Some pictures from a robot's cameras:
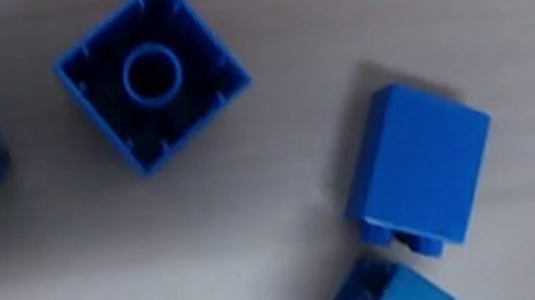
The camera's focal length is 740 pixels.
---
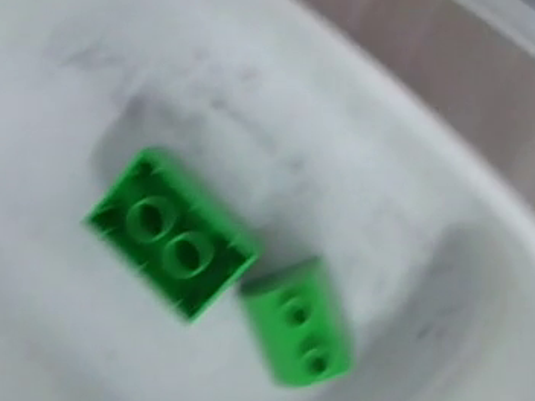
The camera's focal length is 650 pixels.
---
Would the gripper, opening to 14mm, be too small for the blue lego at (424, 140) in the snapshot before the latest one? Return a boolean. True
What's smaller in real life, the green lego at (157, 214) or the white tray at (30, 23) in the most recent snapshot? green lego
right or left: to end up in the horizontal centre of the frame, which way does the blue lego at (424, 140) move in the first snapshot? left
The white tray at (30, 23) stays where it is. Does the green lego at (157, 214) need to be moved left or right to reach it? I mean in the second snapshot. left
